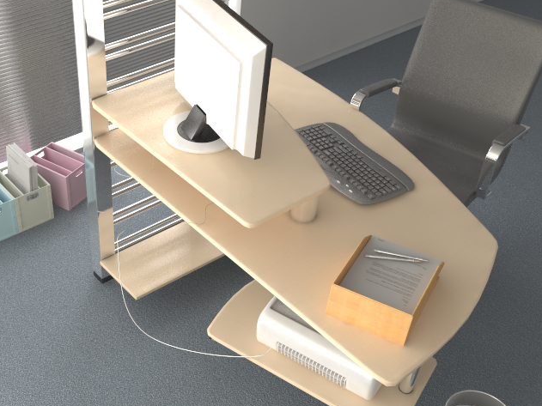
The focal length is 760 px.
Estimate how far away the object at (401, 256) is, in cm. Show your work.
Opposite edges: (374, 251), (428, 262)
Physical size: about 16.0 cm
Size in the image = sqrt((428 - 374)^2 + (262 - 251)^2) = 55 px
Distance = focal length * physical size / size in the image = 760 * 16.0 / 55 = 221.1 cm
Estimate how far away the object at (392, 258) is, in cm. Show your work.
Opposite edges: (367, 254), (428, 261)
Physical size: about 17.4 cm
Size in the image = sqrt((428 - 367)^2 + (261 - 254)^2) = 61 px
Distance = focal length * physical size / size in the image = 760 * 17.4 / 61 = 216.8 cm
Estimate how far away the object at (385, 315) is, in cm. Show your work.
Opposite edges: (326, 308), (423, 308)
Physical size: about 27.4 cm
Size in the image = 423 - 326 = 97 px
Distance = focal length * physical size / size in the image = 760 * 27.4 / 97 = 214.7 cm
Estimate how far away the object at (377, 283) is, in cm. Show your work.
Opposite edges: (341, 269), (425, 305)
Physical size: about 25.2 cm
Size in the image = sqrt((425 - 341)^2 + (305 - 269)^2) = 91 px
Distance = focal length * physical size / size in the image = 760 * 25.2 / 91 = 210.5 cm
